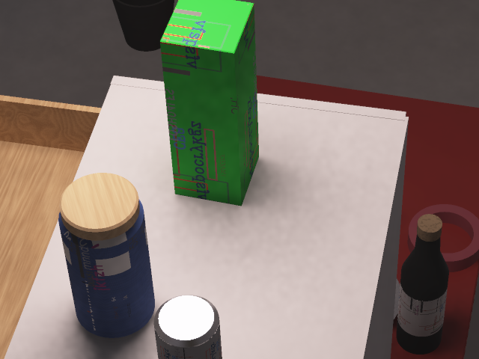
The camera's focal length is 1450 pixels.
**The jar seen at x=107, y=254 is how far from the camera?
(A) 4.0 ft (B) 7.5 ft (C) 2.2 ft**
(A) 4.0 ft

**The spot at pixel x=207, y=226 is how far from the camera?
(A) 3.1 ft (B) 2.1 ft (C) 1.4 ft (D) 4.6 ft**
(D) 4.6 ft

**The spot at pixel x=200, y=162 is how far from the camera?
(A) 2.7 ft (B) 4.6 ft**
(B) 4.6 ft

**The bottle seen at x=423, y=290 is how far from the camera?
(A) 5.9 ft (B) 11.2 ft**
(A) 5.9 ft

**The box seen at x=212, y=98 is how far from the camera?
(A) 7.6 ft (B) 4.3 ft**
(B) 4.3 ft

